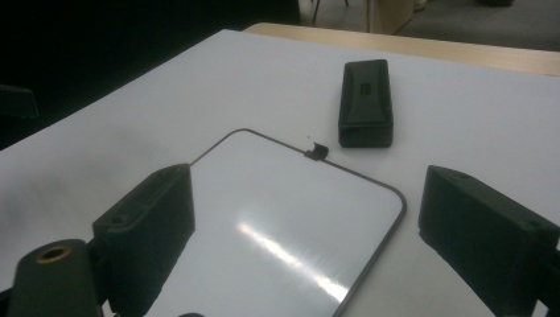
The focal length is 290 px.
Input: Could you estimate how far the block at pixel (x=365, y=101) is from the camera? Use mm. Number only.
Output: 288
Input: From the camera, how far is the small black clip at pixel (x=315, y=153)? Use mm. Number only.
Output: 282
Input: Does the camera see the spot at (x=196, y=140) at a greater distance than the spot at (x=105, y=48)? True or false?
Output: false
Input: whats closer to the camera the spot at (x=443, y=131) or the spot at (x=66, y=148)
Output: spot at (x=443, y=131)
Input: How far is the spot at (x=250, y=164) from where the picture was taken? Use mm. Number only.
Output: 290
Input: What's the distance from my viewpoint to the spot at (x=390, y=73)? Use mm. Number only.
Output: 371
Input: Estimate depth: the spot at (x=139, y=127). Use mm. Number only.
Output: 391
